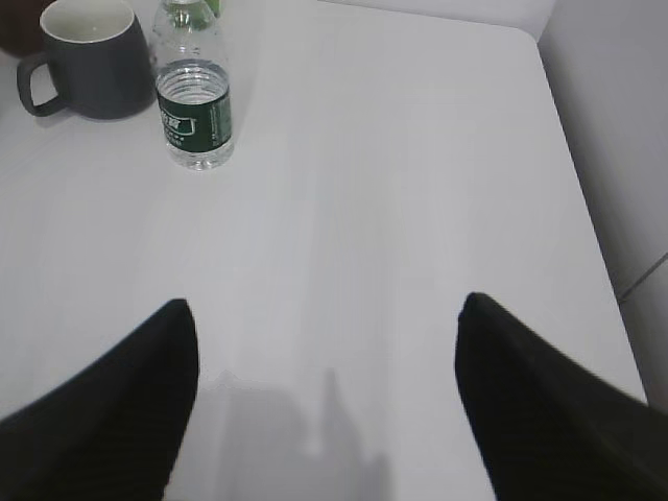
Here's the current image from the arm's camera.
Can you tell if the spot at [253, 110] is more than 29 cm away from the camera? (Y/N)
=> Y.
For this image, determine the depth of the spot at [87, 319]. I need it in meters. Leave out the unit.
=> 0.352
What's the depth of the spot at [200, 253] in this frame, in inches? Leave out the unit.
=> 15.4
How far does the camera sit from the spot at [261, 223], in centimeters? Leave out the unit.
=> 41.4
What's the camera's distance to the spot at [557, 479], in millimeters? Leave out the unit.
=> 75
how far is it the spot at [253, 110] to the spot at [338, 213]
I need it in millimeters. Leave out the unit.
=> 150
